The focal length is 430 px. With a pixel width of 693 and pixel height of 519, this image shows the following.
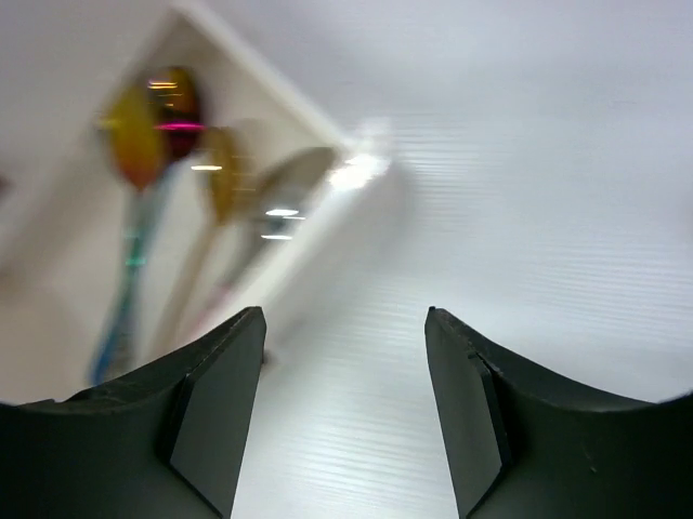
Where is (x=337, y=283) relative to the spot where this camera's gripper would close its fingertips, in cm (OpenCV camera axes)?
(-0.3, -0.6, 9.9)

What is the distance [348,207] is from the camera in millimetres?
247

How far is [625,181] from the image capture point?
0.214 m

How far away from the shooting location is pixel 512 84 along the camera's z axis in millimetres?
228

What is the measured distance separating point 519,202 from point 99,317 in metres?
0.272

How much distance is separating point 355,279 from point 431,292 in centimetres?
4.3

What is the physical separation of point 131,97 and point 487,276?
0.232 m

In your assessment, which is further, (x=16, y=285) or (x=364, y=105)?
(x=16, y=285)

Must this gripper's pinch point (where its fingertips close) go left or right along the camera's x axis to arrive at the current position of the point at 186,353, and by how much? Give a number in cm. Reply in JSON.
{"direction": "left", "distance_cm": 3.7}

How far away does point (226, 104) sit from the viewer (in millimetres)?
265

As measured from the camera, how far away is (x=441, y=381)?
0.400 ft

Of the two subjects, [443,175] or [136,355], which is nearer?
[443,175]

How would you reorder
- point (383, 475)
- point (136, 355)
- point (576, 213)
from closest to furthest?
point (576, 213) → point (383, 475) → point (136, 355)

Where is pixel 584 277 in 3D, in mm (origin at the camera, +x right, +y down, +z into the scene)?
(124, 10, 218)

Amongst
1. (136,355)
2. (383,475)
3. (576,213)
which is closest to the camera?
(576,213)

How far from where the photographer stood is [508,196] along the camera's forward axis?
0.746 feet

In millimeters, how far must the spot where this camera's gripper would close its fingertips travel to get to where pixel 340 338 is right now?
101

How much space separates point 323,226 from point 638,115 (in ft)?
0.571

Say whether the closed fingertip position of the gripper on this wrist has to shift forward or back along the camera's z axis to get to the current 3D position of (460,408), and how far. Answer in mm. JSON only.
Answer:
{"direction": "back", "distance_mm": 47}

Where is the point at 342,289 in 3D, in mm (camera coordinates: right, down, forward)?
(0, 18, 247)

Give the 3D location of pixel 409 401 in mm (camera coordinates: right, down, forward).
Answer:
(37, 80, 237)

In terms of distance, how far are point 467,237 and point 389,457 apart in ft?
0.430

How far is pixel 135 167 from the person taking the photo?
0.261 meters

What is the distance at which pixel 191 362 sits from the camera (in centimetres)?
9.3

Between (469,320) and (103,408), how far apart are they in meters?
0.200

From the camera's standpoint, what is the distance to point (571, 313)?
219mm

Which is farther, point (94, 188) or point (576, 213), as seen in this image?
point (94, 188)
